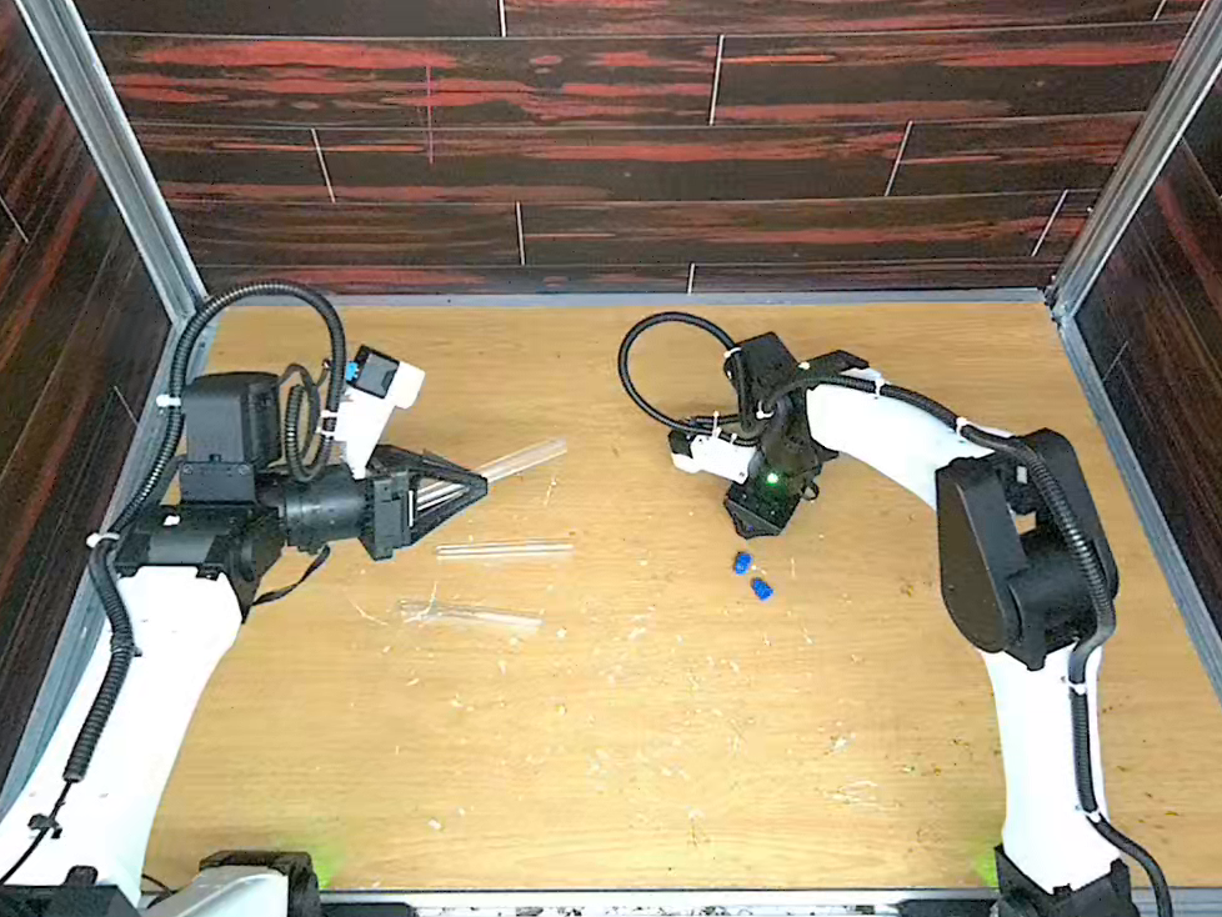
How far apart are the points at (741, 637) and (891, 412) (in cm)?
34.2
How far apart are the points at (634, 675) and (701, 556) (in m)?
0.150
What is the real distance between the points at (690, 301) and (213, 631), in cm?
84.8
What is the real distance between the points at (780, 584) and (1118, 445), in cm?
50.0
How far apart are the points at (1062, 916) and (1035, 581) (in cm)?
25.7
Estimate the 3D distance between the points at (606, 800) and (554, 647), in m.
0.154
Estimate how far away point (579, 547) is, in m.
0.984
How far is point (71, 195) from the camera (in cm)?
100.6
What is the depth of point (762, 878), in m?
0.792
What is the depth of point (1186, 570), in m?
1.020
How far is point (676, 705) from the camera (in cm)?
88.0
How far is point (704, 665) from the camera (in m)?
0.906
